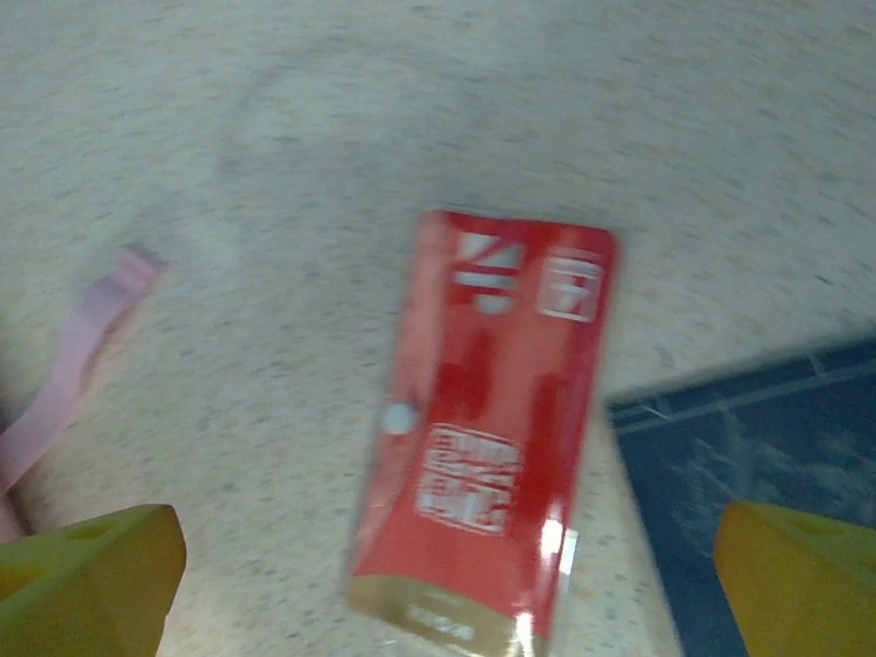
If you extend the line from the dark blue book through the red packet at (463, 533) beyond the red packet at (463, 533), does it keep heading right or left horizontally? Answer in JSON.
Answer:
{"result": "left"}
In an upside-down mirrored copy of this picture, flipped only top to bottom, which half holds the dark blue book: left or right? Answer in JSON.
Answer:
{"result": "right"}
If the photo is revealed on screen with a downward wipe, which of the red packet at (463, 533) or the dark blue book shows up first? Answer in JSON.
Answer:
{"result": "the dark blue book"}
